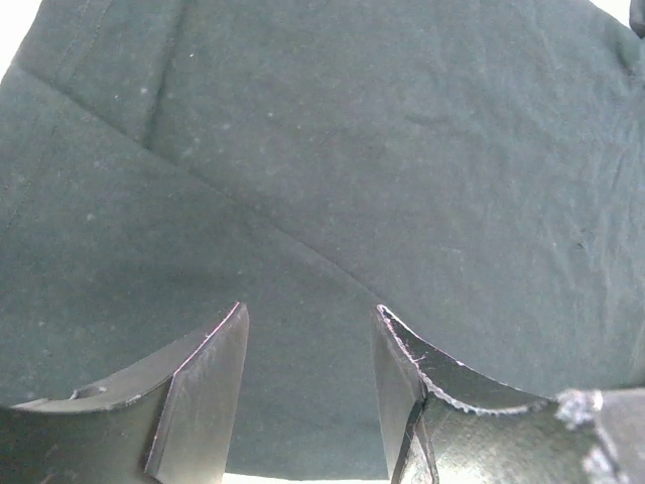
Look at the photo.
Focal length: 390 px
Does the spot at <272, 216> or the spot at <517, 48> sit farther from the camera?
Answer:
spot at <517, 48>
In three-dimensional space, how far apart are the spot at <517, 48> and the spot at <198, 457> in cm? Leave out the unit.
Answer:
29.4
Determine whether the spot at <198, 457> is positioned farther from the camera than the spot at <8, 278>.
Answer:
No.
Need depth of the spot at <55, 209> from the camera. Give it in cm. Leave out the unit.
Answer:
16.3
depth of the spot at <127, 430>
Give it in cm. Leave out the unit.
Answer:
5.8
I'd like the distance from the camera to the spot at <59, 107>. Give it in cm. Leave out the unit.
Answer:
15.8
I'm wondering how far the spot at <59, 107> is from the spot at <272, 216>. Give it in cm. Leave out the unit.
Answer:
10.4
